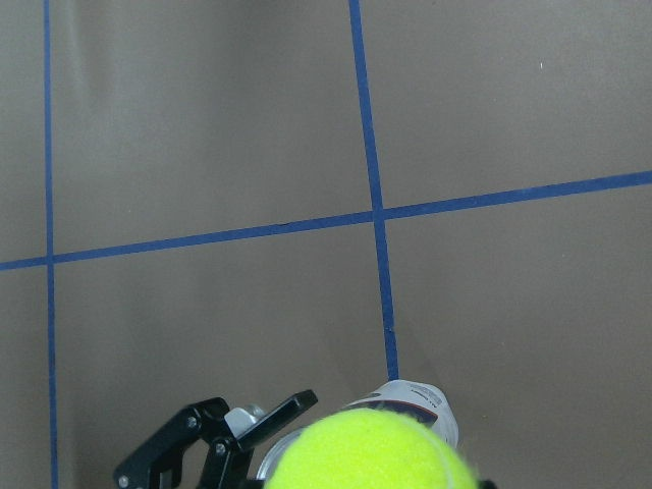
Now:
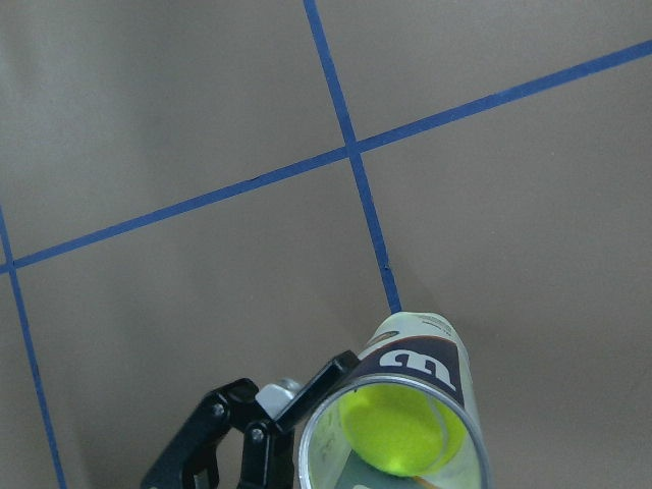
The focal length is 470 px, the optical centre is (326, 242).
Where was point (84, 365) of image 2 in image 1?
[96, 364]
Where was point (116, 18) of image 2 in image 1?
[188, 58]
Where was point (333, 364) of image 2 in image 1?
moved
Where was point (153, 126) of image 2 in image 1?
[202, 160]
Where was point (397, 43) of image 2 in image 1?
[435, 127]
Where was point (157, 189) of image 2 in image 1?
[194, 217]
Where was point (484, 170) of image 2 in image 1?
[496, 258]
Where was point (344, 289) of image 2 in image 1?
[348, 343]
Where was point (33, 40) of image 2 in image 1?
[110, 62]
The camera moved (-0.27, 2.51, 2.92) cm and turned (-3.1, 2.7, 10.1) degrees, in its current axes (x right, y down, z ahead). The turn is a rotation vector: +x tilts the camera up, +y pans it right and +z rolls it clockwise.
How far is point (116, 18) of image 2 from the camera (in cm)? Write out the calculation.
Same point in image 1: (188, 58)
Lens distortion: small
Corrected for the turn = (188, 58) rotated by (3.1, -2.7, -10.1) degrees = (127, 55)
Shift in y = 55 - 18 = 37 px
Pixels from centre = 55 - 242 = -187 px
Depth = (focal length * move down - pixels from centre * move ahead) / shift = (470 * 2.51 - (-187) * 2.92) / 37 = (1179.7 - (-546.04)) / 37 = 1725.74 / 37 = 46.6 cm
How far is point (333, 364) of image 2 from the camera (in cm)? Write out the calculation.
Same point in image 1: it moved, so can't triangulate
Depth by eye: about 19.4 cm
